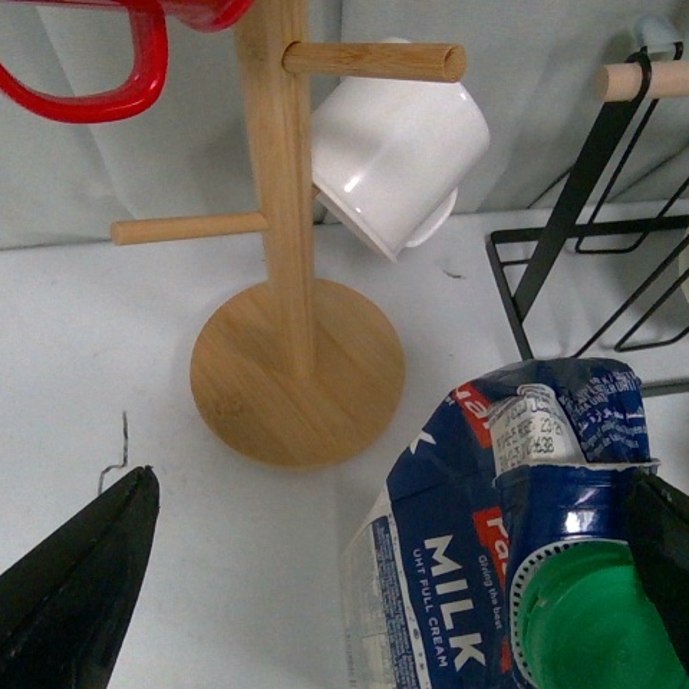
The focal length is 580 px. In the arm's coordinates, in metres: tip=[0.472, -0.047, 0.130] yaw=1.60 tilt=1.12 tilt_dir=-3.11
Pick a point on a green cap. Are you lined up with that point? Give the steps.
Green cap: pixel (592, 632)
Going straight down, the gripper lands at: (335, 640)
Error right in the image ≈ 0.036 m
Error up in the image ≈ -0.025 m
Image right, in the arm's axes = (cos(yaw), sin(yaw)) = (cos(1.60), sin(1.60)) = (-0.029, 1.000)
Image up, in the arm's axes = (-sin(yaw), cos(yaw)) = (-1.000, -0.029)
Move = error right × image right + error up × image up = 0.036 × (-0.029, 1.000) + (-0.025) × (-1.000, -0.029) = (0.024, 0.037) m
Target = tip + move = (0.472, -0.047) + (0.024, 0.037) = (0.496, -0.010) m
Length of the move = √(0.024² + 0.037²) = 0.044 m
Lined up (within 0.02 m)? 0.044 ≥ 0.02, so no
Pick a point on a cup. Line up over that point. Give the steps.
Cup: pixel (396, 144)
Going straight down, the gripper lands at: (335, 640)
Error right in the image ≈ 0.017 m
Error up in the image ≈ 0.150 m
Image right, in the arm's axes = (cos(yaw), sin(yaw)) = (cos(1.60), sin(1.60)) = (-0.029, 1.000)
Image up, in the arm's axes = (-sin(yaw), cos(yaw)) = (-1.000, -0.029)
Move = error right × image right + error up × image up = 0.017 × (-0.029, 1.000) + 0.150 × (-1.000, -0.029) = (-0.150, 0.013) m
Target = tip + move = (0.472, -0.047) + (-0.150, 0.013) = (0.322, -0.034) m
Length of the move = √((-0.150)² + 0.013²) = 0.151 m
Lined up already (within 0.02 m)? 0.151 ≥ 0.02, so no
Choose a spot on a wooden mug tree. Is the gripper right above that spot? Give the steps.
Wooden mug tree: pixel (297, 362)
Going straight down, the gripper lands at: (335, 640)
Error right in the image ≈ -0.022 m
Error up in the image ≈ 0.131 m
Image right, in the arm's axes = (cos(yaw), sin(yaw)) = (cos(1.60), sin(1.60)) = (-0.029, 1.000)
Image up, in the arm's axes = (-sin(yaw), cos(yaw)) = (-1.000, -0.029)
Move = error right × image right + error up × image up = -0.022 × (-0.029, 1.000) + 0.131 × (-1.000, -0.029) = (-0.130, -0.026) m
Target = tip + move = (0.472, -0.047) + (-0.130, -0.026) = (0.342, -0.073) m
Length of the move = √((-0.130)² + (-0.026)²) = 0.133 m
Lined up (within 0.02 m)? 0.133 ≥ 0.02, so no
